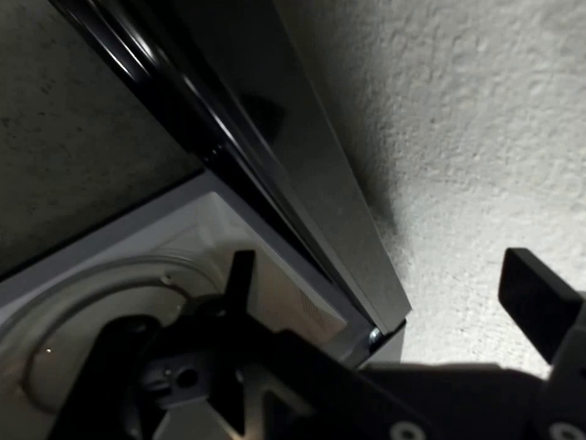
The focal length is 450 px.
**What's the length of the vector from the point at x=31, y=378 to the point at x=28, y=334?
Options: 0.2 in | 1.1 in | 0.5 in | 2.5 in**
2.5 in

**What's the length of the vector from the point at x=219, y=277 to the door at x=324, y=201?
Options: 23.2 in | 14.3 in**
14.3 in

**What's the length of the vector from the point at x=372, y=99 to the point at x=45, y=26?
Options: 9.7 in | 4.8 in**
9.7 in

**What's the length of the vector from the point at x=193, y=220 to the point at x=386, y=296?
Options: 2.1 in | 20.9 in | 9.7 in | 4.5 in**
9.7 in

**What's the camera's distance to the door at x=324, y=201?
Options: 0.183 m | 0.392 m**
0.183 m

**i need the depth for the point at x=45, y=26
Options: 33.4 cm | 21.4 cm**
33.4 cm

